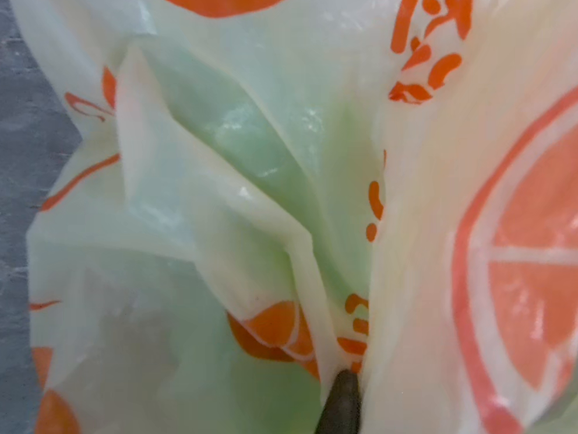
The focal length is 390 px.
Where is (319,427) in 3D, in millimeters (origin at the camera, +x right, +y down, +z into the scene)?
(6, 36, 77)

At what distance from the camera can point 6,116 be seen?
0.140 metres

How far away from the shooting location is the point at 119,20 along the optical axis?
0.085 metres

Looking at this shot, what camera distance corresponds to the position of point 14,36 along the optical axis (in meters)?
0.141

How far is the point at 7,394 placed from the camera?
0.137 m

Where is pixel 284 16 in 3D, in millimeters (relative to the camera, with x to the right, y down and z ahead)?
(-1, -40, 81)

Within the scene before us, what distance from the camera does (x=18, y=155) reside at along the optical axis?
0.460 ft

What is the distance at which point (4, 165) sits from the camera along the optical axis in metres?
0.140

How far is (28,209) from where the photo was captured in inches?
5.50

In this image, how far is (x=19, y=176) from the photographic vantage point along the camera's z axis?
14.0cm

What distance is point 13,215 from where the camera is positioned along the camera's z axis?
0.139 meters
